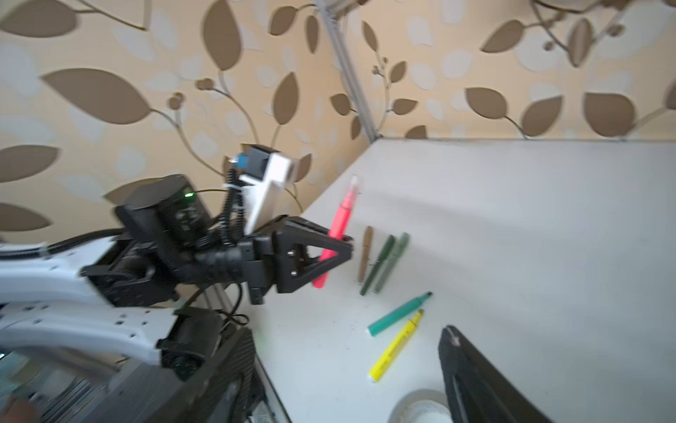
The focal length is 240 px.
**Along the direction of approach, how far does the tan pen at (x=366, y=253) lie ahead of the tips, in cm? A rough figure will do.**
35 cm or so.

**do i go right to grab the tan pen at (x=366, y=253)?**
yes

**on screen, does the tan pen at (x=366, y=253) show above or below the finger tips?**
The tan pen at (x=366, y=253) appears above the finger tips in the 2D image.

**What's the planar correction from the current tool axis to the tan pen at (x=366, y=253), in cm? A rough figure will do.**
Move 5 cm to the right and 23 cm down.

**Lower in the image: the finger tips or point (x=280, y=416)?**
Point (x=280, y=416) is lower in the image.

